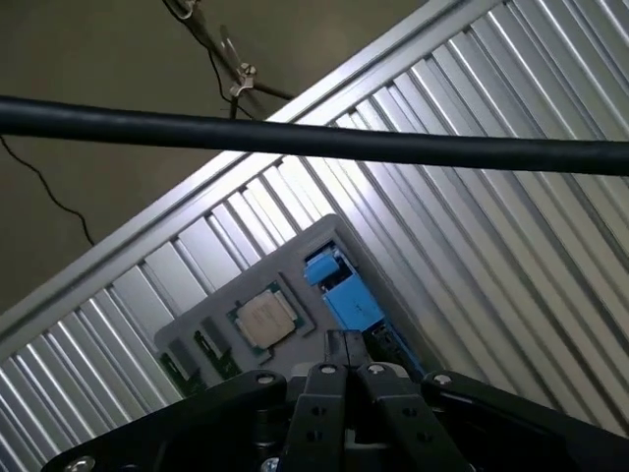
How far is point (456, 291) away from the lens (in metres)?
0.35

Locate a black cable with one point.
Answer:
(314,138)

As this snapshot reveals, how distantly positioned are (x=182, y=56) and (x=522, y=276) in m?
1.22

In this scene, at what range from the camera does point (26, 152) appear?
1.26 meters

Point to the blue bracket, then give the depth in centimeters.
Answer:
(347, 295), 18.7 centimeters

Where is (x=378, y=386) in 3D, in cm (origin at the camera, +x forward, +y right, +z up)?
(10.1, 1.7, -3.8)

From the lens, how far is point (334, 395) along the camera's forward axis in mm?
94

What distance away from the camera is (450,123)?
1.114 ft

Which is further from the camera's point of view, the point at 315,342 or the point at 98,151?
the point at 98,151

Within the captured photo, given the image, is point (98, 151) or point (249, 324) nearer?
point (249, 324)

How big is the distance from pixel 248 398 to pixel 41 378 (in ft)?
1.26

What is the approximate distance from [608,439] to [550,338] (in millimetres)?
307

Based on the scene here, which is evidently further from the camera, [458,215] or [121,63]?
[121,63]

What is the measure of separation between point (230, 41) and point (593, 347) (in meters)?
1.24

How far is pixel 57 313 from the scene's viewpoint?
36.9cm

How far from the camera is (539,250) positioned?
340 millimetres

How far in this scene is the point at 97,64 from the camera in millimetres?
1238

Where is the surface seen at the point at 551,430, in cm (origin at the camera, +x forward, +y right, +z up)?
(8.3, 5.2, -4.1)

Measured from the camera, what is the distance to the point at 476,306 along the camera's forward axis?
1.134ft
